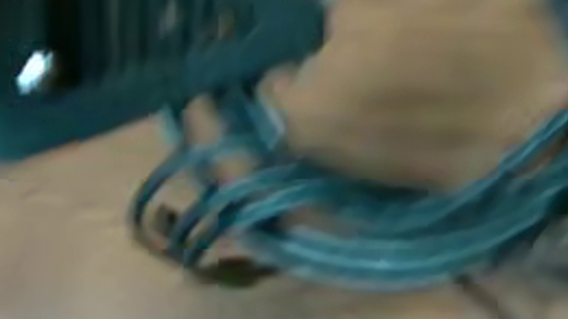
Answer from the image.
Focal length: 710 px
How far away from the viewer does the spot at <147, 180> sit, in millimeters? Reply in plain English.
Looking through the camera, the spot at <147, 180> is about 542mm away.
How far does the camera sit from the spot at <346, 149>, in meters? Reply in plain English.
Along the camera's viewing axis, the spot at <346, 149> is 0.414m out.
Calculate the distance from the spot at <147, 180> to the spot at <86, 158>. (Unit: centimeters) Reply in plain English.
The estimated distance from the spot at <86, 158> to the spot at <147, 180> is 13.4cm.
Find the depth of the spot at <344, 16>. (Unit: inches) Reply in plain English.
The camera sees the spot at <344, 16> at a depth of 17.5in.
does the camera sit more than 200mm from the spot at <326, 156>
yes
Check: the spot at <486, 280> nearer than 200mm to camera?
no
